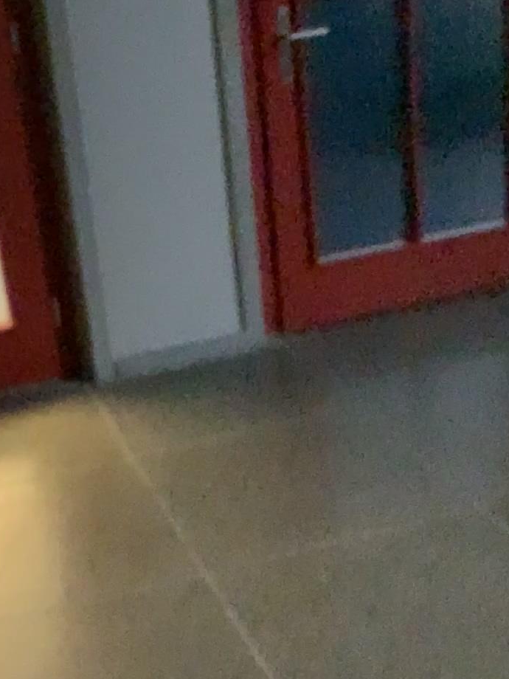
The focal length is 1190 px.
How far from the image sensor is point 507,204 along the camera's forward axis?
169 inches

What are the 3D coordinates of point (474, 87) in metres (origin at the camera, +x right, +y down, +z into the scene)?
(0.75, -0.86, 4.15)

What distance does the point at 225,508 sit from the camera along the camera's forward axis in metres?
3.00

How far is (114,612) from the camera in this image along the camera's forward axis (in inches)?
102

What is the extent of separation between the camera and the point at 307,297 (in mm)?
4095

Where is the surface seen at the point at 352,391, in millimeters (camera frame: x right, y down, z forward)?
(293, 157, 3620)

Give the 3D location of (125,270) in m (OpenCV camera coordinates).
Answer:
(-0.41, -0.22, 3.80)

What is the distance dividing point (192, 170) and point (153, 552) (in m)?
1.41

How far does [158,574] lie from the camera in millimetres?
2719

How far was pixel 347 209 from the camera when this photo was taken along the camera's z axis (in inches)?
163

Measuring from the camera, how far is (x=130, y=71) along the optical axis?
3619mm

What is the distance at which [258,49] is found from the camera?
3795 mm

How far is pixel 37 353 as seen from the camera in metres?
3.83
